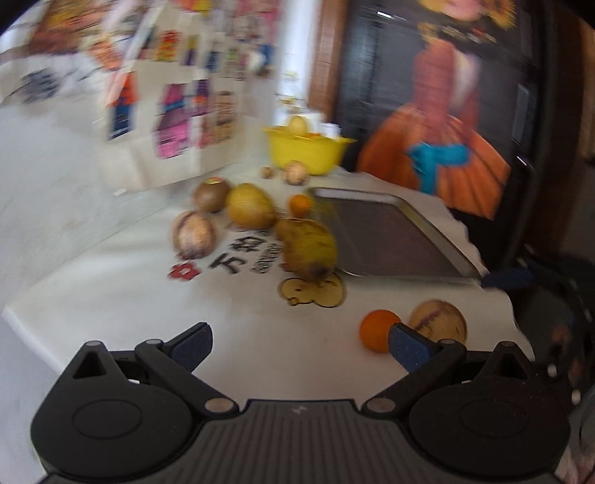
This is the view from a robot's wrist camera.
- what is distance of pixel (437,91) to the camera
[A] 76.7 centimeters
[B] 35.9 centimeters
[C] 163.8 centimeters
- [A]
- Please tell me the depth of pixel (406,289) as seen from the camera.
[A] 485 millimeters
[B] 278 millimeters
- [B]
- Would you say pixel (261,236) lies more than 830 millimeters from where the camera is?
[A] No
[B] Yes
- [A]
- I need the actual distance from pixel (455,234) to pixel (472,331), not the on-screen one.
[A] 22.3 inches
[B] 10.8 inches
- [B]
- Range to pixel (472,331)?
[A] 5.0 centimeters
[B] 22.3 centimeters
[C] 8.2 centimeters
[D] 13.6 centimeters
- [B]
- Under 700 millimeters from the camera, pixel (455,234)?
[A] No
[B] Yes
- [B]
